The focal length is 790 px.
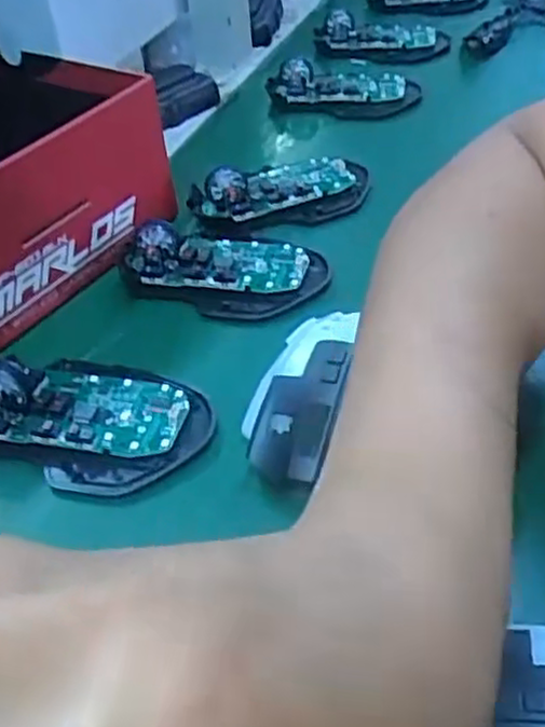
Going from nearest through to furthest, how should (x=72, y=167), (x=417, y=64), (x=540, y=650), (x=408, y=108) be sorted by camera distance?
(x=540, y=650) < (x=72, y=167) < (x=408, y=108) < (x=417, y=64)

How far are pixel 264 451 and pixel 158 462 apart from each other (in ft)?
0.15

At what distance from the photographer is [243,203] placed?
485 mm

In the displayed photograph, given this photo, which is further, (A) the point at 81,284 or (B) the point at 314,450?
(A) the point at 81,284

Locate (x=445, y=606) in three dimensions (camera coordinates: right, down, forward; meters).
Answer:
(0.033, 0.046, 0.148)

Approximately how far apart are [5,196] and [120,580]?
30.3 cm

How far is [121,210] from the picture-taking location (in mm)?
456

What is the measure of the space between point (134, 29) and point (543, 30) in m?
0.36

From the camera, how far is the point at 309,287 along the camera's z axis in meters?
0.43

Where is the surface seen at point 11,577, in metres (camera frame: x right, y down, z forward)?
(-0.042, 0.034, 0.126)

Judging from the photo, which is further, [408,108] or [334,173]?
[408,108]

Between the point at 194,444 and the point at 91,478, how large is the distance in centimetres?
4.7

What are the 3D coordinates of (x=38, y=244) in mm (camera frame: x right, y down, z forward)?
(-123, -62, 414)

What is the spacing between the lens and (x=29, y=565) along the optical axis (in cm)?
12.9

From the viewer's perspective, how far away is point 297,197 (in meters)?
0.49

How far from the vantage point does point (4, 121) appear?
0.52 metres

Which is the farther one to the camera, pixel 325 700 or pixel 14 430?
pixel 14 430

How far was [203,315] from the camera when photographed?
0.42 metres

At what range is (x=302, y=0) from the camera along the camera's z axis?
80.0cm

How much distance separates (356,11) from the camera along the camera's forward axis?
0.71 meters

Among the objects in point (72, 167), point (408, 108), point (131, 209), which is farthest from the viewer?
point (408, 108)

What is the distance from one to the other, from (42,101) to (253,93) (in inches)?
7.41

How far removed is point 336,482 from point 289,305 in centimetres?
23.6
